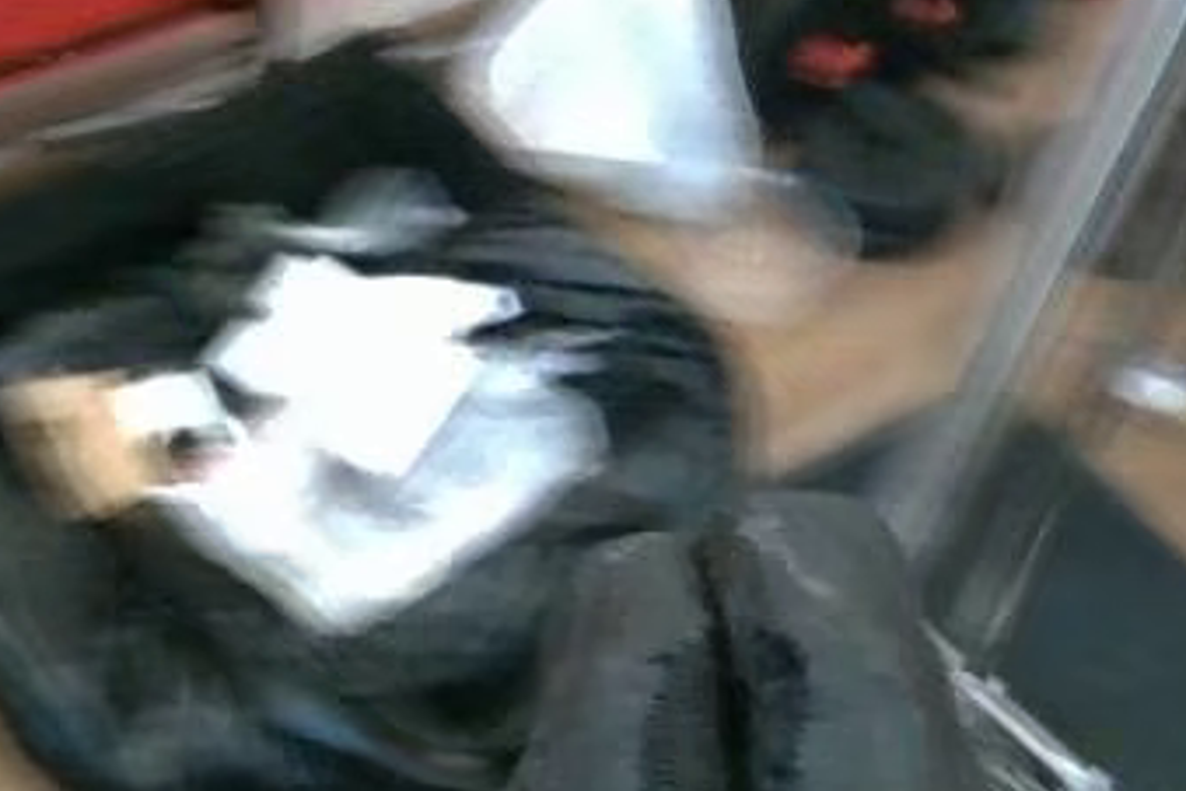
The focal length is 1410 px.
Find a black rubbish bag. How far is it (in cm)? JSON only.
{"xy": [274, 754], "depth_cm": 75.6}
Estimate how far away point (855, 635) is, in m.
0.077
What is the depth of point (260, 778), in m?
0.754
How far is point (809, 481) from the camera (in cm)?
113.8
